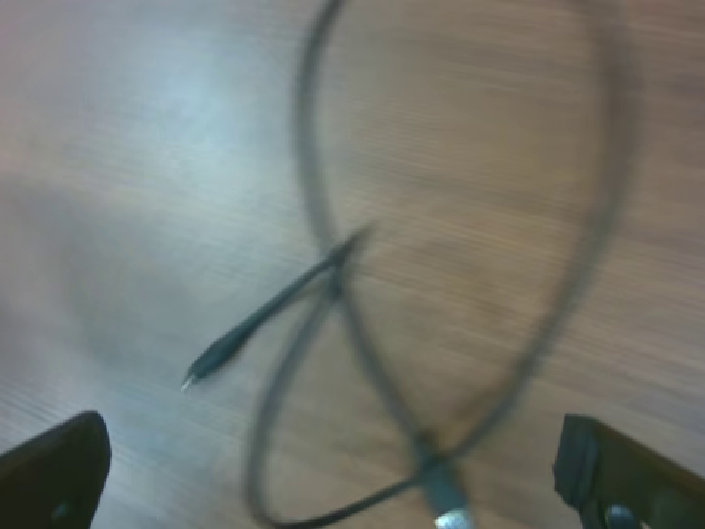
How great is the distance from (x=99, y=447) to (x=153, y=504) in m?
0.195

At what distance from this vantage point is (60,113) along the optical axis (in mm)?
262

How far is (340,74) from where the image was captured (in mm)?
228

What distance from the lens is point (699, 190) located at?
196mm

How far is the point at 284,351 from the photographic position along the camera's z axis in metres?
0.235

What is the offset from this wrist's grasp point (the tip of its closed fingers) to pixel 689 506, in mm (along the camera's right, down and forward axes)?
(47, -3, -31)

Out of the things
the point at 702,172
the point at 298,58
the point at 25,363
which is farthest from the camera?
the point at 25,363

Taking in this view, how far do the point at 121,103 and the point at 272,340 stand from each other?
153mm

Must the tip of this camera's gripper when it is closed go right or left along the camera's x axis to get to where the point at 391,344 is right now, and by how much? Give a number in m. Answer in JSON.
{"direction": "right", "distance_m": 0.021}

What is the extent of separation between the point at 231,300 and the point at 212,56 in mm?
126

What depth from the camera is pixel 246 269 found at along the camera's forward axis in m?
0.239

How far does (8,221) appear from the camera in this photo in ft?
0.886

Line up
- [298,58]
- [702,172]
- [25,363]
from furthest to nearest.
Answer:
[25,363] > [298,58] > [702,172]

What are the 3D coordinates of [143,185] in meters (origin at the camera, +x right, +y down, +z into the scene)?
(-0.112, -0.042, 0.251)

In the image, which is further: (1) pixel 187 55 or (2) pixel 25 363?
(2) pixel 25 363

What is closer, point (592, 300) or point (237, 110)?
point (592, 300)

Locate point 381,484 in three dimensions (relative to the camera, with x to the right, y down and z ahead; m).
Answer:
(0.013, 0.103, 0.224)

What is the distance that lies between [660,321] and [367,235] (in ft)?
0.422

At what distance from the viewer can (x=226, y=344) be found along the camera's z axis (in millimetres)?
241

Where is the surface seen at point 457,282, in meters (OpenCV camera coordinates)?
(0.047, 0.008, 0.217)

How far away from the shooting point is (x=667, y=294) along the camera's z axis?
19.9 centimetres

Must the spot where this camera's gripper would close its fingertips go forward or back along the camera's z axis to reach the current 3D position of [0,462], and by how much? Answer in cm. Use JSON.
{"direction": "back", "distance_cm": 2.7}

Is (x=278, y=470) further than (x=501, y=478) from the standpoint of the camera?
Yes

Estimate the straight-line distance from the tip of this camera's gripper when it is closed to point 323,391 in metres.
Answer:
0.138

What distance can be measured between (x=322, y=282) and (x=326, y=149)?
0.064 metres

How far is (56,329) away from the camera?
0.263 m

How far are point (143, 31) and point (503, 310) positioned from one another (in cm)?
23.4
